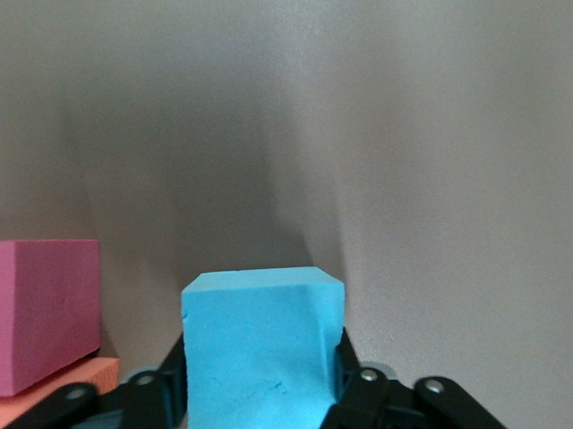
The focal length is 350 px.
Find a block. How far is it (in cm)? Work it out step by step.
Position in the image: (263, 328)
Endpoints: (184, 348), (334, 348)
Size in pixels = 334 − 184 = 150 px
True size ≈ 5.5 cm
Depth = focal length × true size / size in pixels = 350 × 5.5 / 150 = 12.8 cm
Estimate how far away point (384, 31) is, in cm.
20.8
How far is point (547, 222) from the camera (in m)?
0.199
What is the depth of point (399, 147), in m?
0.202
